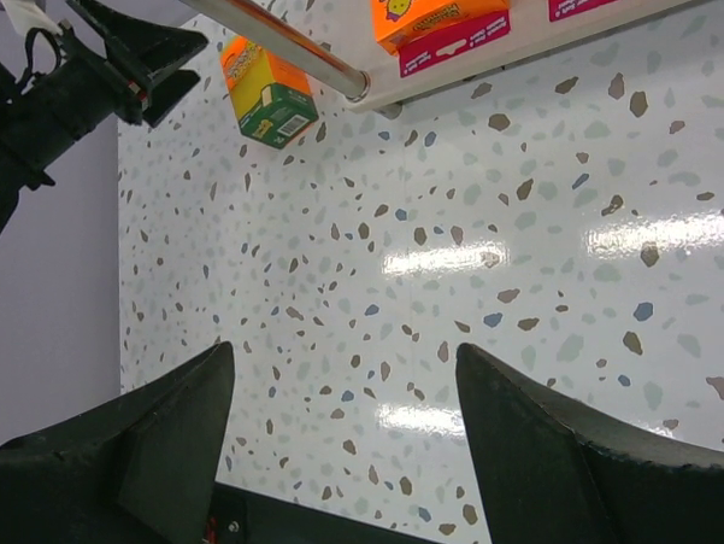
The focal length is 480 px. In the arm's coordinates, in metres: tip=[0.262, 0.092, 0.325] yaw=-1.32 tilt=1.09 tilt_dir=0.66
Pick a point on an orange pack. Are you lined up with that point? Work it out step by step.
Orange pack: pixel (404, 21)
Spot straight below the gripper: (575, 337)
Offset right in the image ≈ -0.094 m
Offset up in the image ≈ 0.256 m
Image right, in the arm's axes = (cos(yaw), sin(yaw)) = (cos(-1.32), sin(-1.32)) = (0.248, -0.969)
Image up, in the arm's axes = (-sin(yaw), cos(yaw)) = (0.969, 0.248)
Move = offset right · image right + offset up · image up = -0.094 · (0.248, -0.969) + 0.256 · (0.969, 0.248) = (0.225, 0.155) m
Goal = tip + move = (0.262, 0.092) + (0.225, 0.155) = (0.487, 0.247) m
Distance to move = √(0.225² + 0.155²) = 0.273 m
Lined up (within 0.02 m)? 0.273 ≥ 0.02, so no
